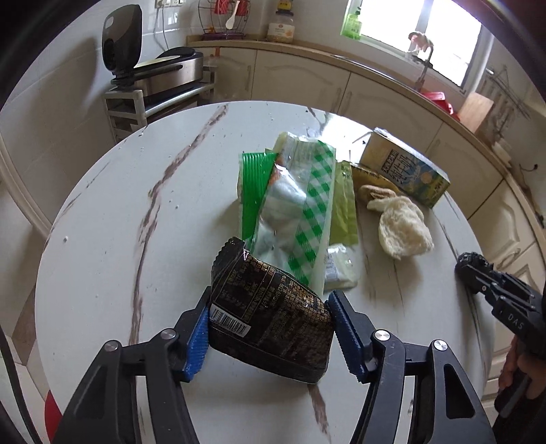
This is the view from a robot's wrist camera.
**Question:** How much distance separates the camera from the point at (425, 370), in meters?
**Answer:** 0.059

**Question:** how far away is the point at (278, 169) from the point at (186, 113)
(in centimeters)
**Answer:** 22.4

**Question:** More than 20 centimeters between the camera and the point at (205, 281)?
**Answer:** nope

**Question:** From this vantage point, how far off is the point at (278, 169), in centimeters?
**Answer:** 14.7

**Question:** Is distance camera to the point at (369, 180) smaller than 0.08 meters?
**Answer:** nope

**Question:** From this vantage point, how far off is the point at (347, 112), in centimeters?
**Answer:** 68.0

